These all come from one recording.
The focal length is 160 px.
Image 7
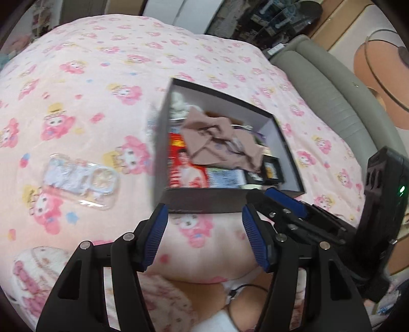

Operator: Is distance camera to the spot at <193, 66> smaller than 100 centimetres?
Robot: yes
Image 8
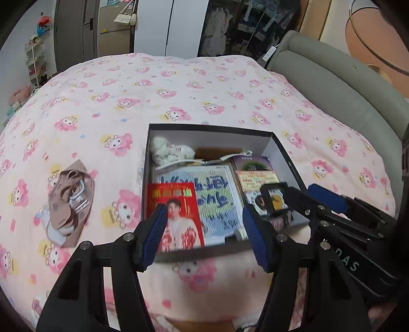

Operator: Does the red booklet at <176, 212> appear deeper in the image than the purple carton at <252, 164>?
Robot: no
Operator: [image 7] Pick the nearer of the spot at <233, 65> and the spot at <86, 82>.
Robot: spot at <86, 82>
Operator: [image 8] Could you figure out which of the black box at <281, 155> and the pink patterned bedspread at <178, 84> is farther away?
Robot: pink patterned bedspread
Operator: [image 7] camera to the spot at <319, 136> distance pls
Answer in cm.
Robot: 54.6
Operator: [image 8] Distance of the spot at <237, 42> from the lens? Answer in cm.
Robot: 146.3
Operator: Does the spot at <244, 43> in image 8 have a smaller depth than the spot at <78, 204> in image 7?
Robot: no
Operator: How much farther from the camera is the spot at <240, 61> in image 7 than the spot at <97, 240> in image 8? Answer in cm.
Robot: 58.0
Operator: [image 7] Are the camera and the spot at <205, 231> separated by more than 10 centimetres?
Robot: yes
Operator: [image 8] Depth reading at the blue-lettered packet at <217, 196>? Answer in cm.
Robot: 29.6
